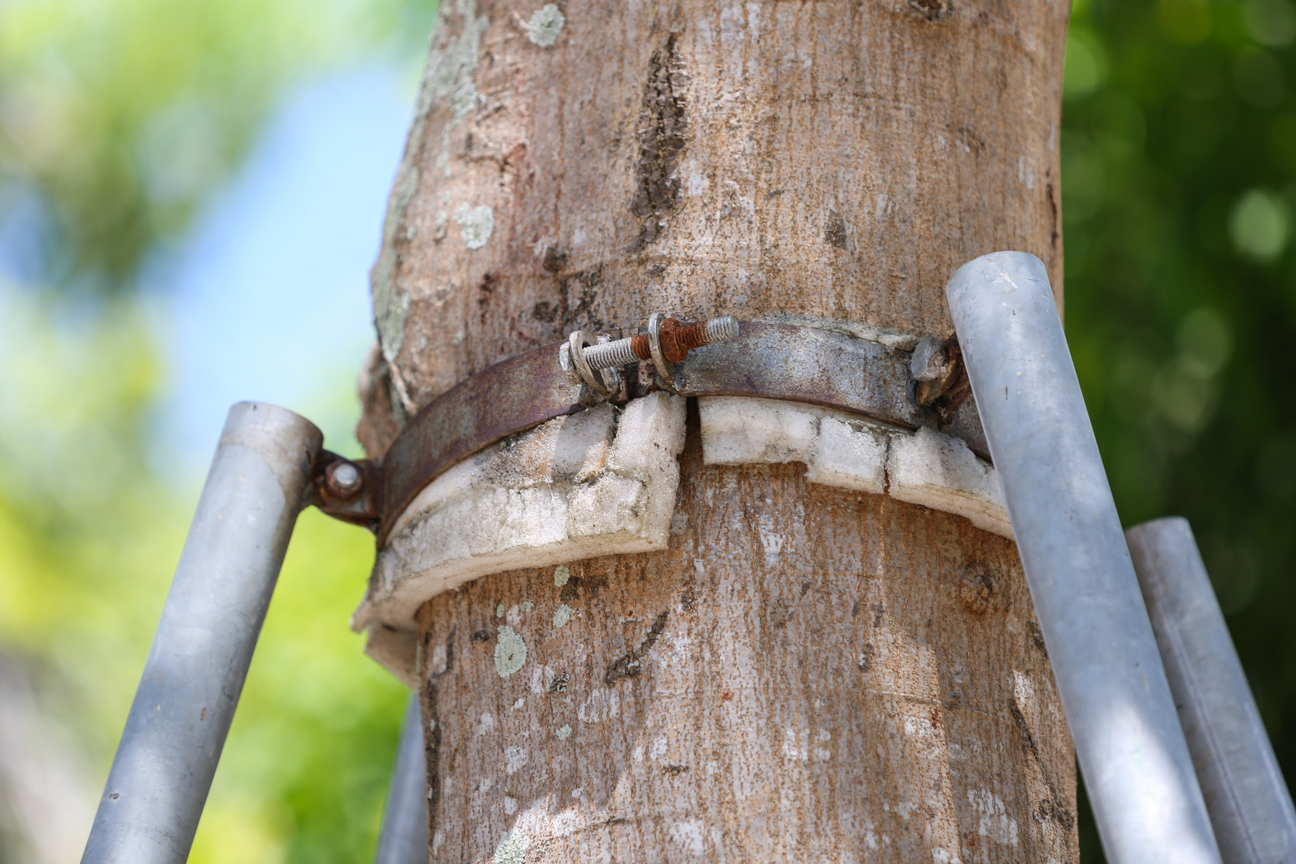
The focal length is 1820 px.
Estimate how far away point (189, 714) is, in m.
0.926
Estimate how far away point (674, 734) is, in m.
0.856
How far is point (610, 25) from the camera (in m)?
0.991
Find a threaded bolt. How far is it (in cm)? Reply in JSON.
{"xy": [669, 338], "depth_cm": 86.6}
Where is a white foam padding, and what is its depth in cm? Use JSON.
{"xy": [533, 506], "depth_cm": 89.3}
